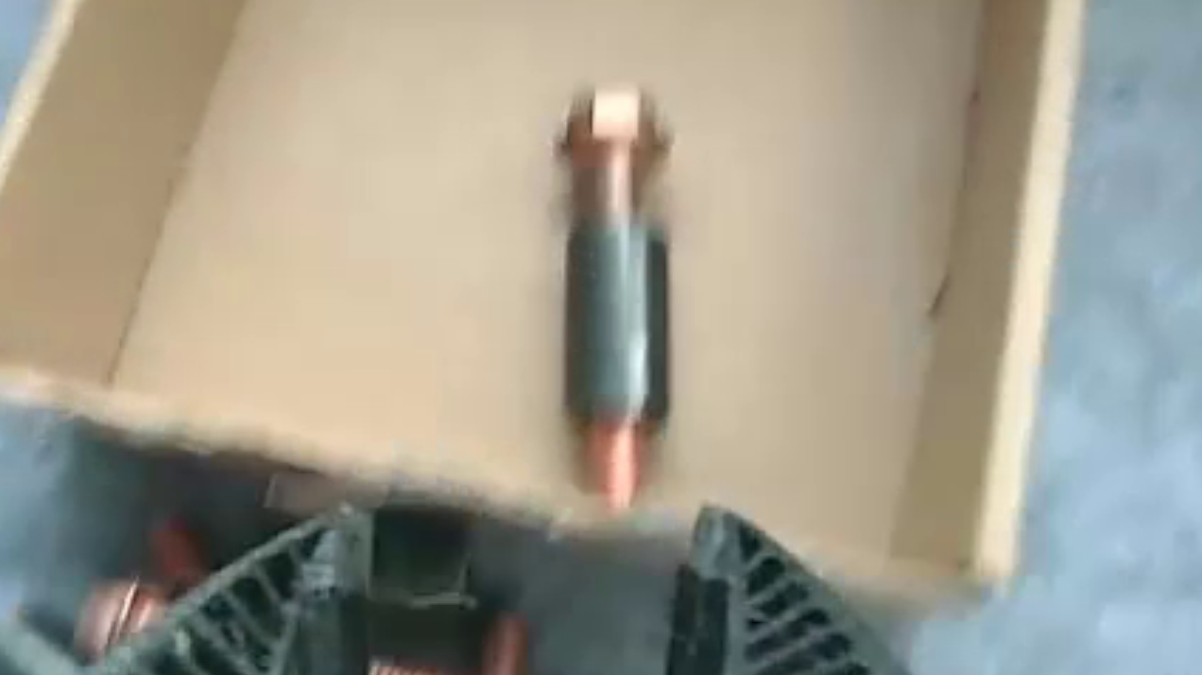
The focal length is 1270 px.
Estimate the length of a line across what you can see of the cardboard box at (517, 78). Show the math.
Physical size ≈ 15.6 cm
Opposite edges: (49, 20), (1067, 147)
Apparent size = √((1067 - 49)² + (147 - 20)²) = 1026 px
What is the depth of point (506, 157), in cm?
24.3
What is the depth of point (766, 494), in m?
0.213
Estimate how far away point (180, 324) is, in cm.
24.0
